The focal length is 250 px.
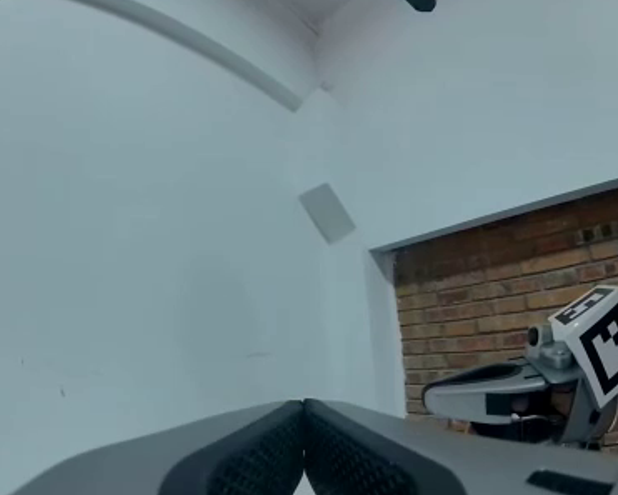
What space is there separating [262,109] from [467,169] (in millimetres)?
849

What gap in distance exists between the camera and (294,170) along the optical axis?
106.9cm

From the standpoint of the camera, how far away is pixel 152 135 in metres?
0.638

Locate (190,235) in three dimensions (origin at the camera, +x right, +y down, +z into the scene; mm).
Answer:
(-321, -36, 649)

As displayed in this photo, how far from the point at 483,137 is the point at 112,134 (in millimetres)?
1181

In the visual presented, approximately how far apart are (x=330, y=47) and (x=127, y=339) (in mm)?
1862

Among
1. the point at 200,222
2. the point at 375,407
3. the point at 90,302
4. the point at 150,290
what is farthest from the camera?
the point at 375,407

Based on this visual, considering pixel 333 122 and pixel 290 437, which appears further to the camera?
pixel 333 122

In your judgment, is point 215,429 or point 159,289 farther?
point 159,289

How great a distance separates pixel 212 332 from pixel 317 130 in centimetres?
92.2

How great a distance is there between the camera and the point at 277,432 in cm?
7.8

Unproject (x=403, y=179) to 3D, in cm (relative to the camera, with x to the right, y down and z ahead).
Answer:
(37.2, -27.4, 95.9)

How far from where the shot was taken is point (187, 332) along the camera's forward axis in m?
0.565

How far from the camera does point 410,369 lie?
93.1 centimetres

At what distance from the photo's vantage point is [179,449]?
0.053m

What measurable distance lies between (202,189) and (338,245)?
0.580m

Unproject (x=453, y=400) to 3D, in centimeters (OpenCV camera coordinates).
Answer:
(11.8, 12.0, 16.4)

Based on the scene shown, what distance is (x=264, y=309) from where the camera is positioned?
757 millimetres

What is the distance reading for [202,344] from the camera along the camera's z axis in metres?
0.583

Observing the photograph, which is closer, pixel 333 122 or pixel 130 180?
pixel 130 180

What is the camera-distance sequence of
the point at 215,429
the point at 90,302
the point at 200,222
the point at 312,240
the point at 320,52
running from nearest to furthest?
the point at 215,429, the point at 90,302, the point at 200,222, the point at 312,240, the point at 320,52

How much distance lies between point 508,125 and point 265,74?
1.006 m

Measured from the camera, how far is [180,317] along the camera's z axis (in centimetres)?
56.4
